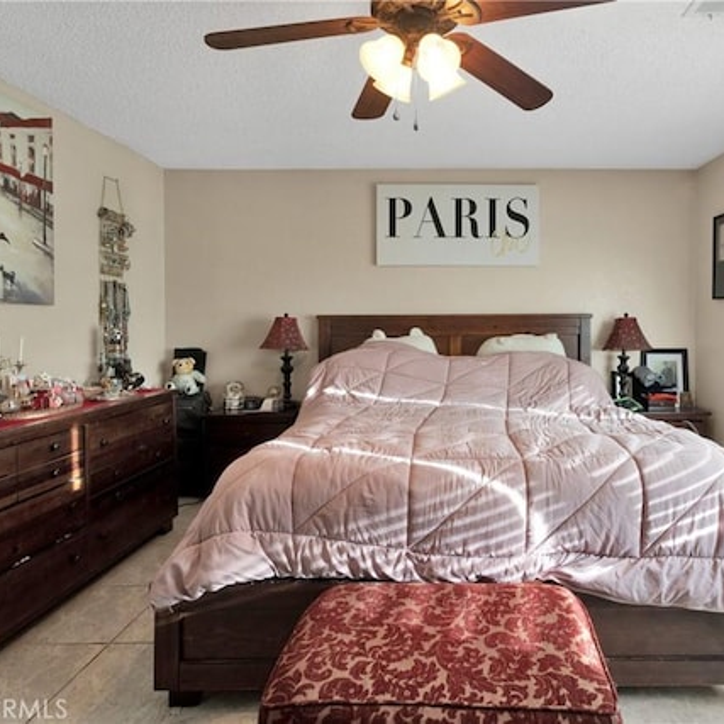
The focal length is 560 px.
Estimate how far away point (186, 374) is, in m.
4.039
